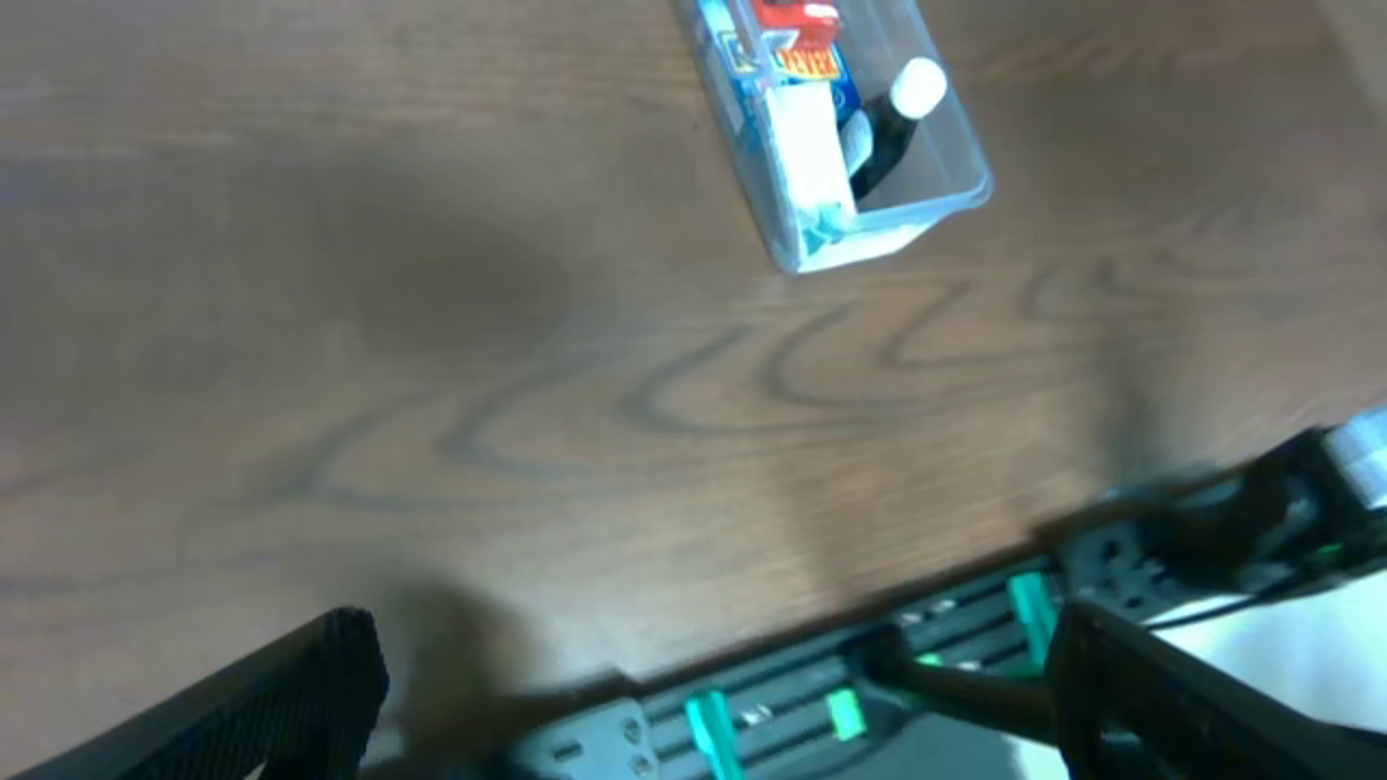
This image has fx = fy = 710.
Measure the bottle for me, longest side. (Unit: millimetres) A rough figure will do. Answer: 84 millimeters.
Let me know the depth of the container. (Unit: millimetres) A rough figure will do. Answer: 437 millimeters.
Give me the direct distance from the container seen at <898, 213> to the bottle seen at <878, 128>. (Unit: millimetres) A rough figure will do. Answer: 78 millimeters.
